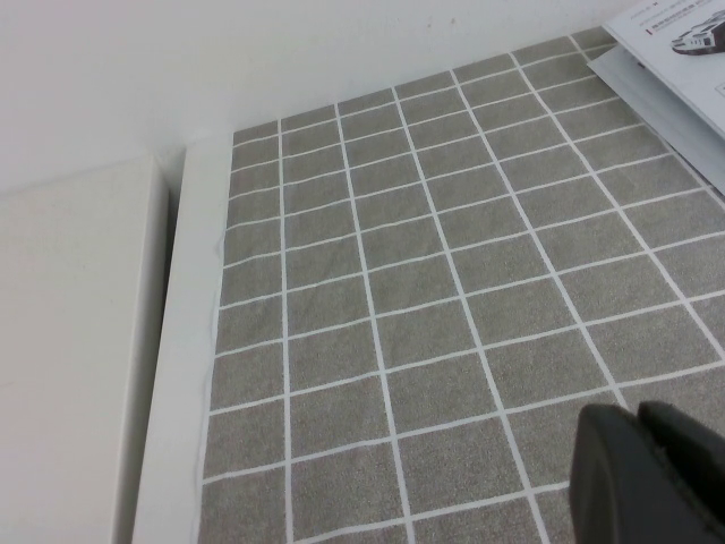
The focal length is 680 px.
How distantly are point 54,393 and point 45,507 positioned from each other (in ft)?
0.252

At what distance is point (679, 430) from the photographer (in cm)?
9.8

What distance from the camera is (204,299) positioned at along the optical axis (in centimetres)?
42.1

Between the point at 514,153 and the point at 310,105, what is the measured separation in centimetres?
19.7

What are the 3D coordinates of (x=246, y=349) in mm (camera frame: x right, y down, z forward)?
(-62, 38, 378)

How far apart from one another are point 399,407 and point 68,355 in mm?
212

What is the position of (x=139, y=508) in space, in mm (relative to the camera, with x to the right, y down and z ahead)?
(-101, 105, 318)

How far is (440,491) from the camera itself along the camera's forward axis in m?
0.287

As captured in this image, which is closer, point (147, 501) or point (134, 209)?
point (147, 501)

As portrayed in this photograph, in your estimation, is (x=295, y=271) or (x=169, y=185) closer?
(x=295, y=271)

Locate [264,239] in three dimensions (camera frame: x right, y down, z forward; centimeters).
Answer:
(-6.2, -2.7, 45.3)

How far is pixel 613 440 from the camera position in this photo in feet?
0.311

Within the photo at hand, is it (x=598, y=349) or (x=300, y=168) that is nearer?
(x=598, y=349)

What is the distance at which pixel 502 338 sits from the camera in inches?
13.39

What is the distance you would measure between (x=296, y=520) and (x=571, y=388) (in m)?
0.135

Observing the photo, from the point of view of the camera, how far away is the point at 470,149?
1.556 ft

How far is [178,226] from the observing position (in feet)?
1.615

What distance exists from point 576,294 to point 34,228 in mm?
412

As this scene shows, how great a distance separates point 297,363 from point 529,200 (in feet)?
0.571

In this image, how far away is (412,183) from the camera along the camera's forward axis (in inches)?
18.14

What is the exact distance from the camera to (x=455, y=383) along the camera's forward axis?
32.6 cm
